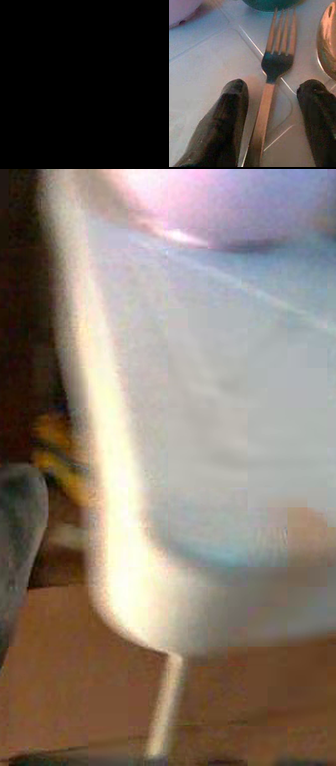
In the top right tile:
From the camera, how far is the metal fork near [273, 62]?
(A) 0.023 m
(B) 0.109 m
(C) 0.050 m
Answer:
B
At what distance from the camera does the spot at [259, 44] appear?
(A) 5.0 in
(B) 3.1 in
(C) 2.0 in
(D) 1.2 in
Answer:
A
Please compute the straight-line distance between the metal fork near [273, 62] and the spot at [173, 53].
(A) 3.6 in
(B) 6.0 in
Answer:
A
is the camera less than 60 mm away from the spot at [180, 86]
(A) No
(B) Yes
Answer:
A
